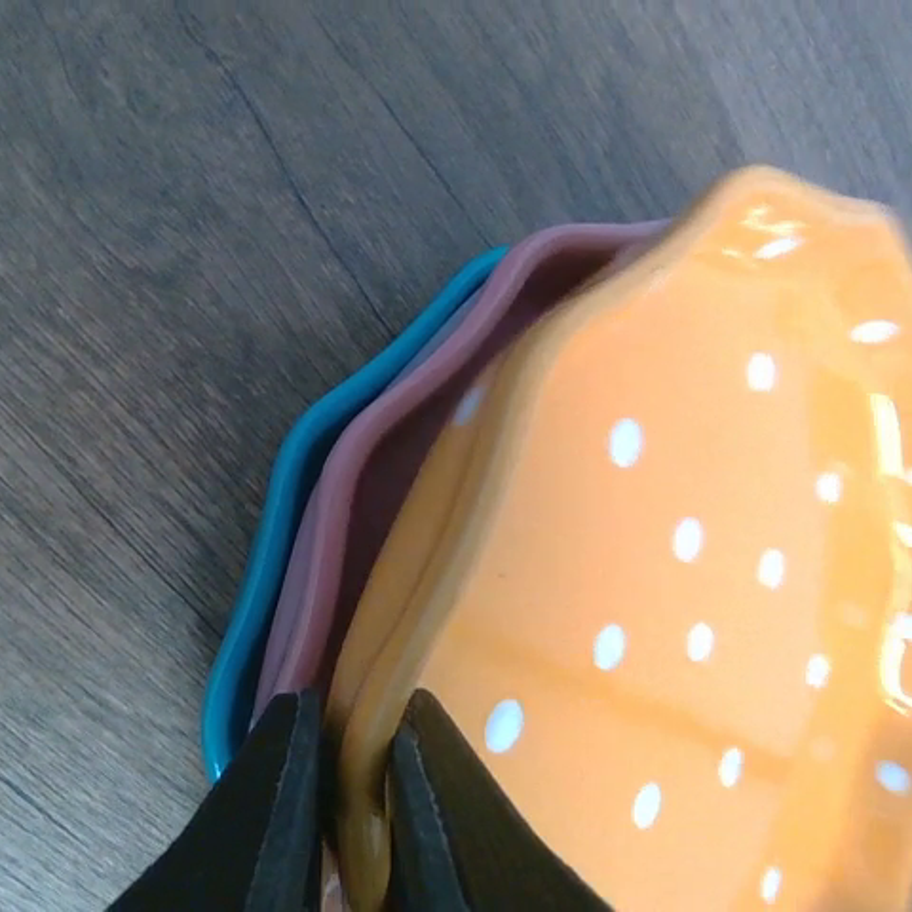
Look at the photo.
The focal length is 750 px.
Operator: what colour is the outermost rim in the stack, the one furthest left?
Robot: It's teal blue.
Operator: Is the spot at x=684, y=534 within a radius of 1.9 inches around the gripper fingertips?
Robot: no
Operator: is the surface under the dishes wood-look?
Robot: Yes, it has wood grain.
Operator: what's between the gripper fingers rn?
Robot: The rim of the orange dish with white dots is between the fingers.
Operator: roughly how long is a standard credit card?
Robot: About 8.6 cm.
